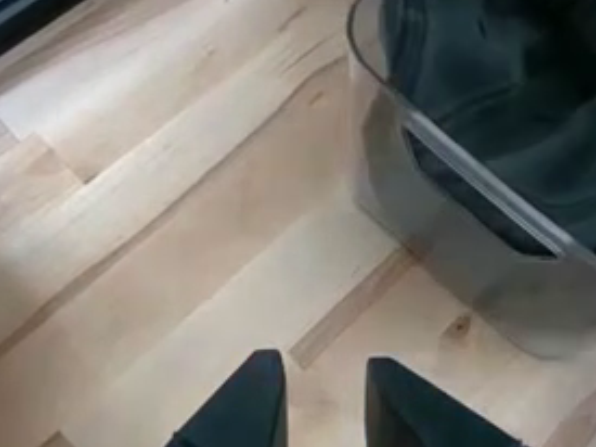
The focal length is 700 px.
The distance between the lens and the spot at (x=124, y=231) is 34.1 cm.
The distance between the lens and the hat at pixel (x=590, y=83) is 34.3 cm.
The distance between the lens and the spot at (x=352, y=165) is 36.6 cm.
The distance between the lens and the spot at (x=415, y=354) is 32.1 cm.
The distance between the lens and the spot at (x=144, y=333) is 31.8 cm.
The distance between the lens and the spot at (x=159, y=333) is 31.8 cm.
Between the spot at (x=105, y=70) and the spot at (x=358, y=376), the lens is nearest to the spot at (x=358, y=376).
